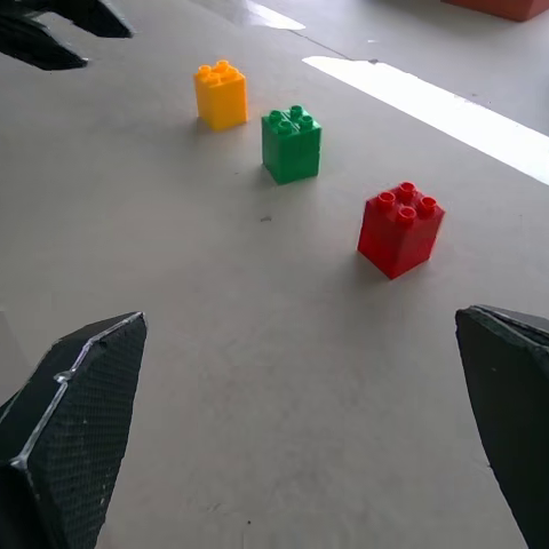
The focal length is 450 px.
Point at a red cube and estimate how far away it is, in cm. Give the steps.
Location: (399, 228)
Edges: (369, 261), (428, 196)
Span in the image = sqrt((428 - 369)^2 + (261 - 196)^2) = 88 px
Physical span ≈ 4.8 cm
Depth = focal length * physical span / span in the image = 450 * 4.8 / 88 = 24.5 cm
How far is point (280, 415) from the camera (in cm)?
20.1
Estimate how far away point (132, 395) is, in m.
0.090
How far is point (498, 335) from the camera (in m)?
0.082
